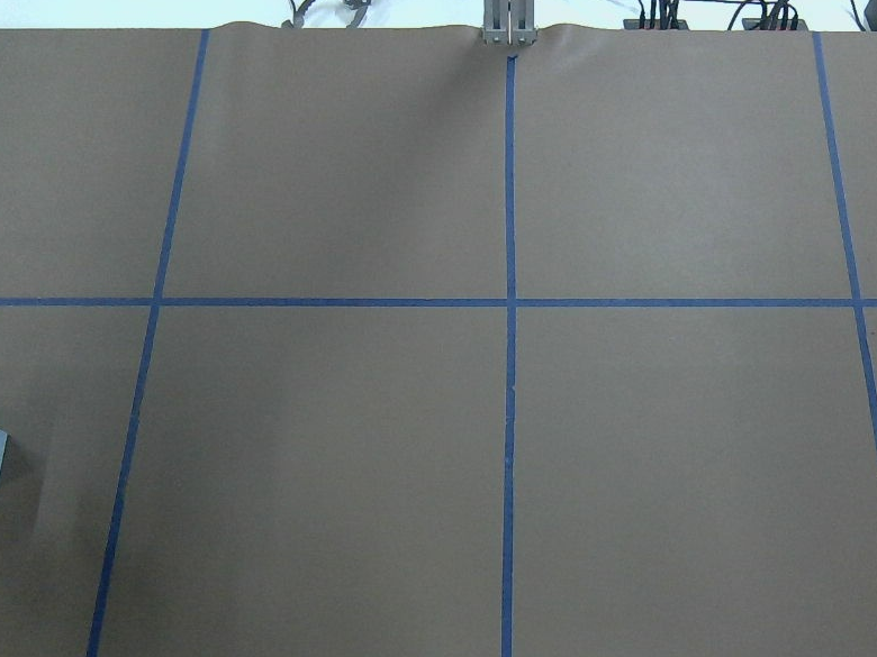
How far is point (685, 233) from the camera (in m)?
0.938
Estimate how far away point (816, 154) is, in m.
0.980
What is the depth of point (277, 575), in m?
0.790
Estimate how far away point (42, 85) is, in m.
0.999
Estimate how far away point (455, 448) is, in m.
0.841
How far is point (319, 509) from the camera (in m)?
0.816
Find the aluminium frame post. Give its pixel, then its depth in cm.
(508, 19), 98.7 cm
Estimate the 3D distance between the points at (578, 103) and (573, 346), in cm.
34.2
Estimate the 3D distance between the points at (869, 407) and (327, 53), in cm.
80.1
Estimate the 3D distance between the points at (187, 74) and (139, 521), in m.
0.586
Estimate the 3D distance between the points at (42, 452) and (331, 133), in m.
0.494
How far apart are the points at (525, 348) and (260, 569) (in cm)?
36.2
